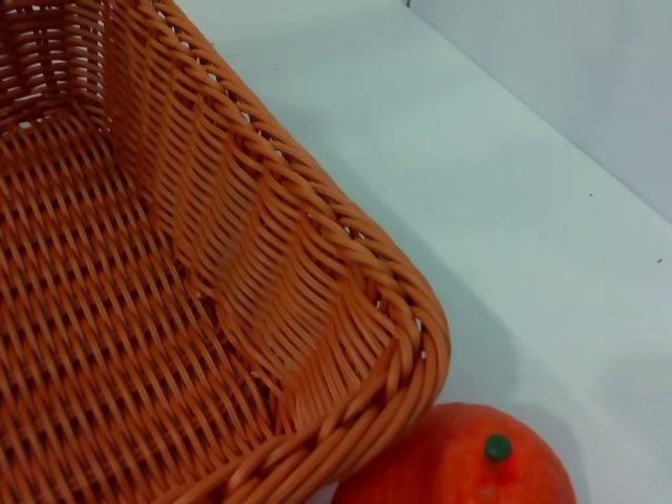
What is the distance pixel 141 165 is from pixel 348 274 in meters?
0.17

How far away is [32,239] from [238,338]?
129mm

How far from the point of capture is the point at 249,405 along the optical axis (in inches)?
12.02

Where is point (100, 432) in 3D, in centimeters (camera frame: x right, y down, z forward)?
(-10.9, 8.0, 28.8)

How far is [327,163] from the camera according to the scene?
1.427 ft

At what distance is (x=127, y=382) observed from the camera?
30.4 centimetres

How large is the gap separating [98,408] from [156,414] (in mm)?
26

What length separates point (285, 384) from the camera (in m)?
0.30

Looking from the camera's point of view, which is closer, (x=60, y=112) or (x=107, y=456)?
(x=107, y=456)

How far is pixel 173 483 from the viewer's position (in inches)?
10.94

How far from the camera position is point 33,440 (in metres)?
0.28

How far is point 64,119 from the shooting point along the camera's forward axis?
0.41 metres

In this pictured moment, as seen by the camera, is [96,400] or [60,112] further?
[60,112]

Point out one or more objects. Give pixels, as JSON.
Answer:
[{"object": "orange", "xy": [452, 467]}]

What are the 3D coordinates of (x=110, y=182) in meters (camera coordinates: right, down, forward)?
(-0.138, -0.043, 0.381)

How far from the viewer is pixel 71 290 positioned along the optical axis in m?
0.33

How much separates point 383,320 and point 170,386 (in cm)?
12.3
